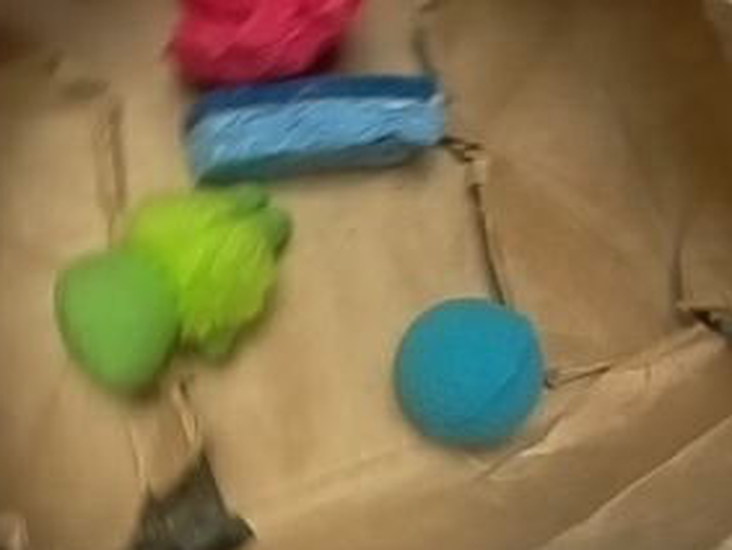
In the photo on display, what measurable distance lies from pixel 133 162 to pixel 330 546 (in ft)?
0.426

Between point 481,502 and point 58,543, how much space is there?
125 mm

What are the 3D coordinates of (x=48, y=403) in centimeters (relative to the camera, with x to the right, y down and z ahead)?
(-9.3, 3.8, 24.4)

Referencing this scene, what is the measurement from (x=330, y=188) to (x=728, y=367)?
122 mm

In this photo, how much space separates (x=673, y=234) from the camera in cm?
28.8

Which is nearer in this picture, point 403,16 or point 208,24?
point 208,24

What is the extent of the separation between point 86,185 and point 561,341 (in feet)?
0.494

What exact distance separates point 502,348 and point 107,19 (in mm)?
151

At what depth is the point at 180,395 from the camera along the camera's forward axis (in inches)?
9.56

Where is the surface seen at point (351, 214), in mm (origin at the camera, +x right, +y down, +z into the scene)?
(-4, -19, 274)

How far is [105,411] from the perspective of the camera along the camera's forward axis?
24.6 centimetres

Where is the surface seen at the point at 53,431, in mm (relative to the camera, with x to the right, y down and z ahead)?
(-91, 46, 243)

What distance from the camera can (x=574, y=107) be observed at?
0.290m

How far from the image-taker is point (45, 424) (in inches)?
9.55

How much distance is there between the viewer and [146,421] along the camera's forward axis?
246mm

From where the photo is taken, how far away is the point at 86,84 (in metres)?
0.250

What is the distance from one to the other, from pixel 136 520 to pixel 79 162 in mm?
110

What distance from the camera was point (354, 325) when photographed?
0.270 m

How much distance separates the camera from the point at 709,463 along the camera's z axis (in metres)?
0.212
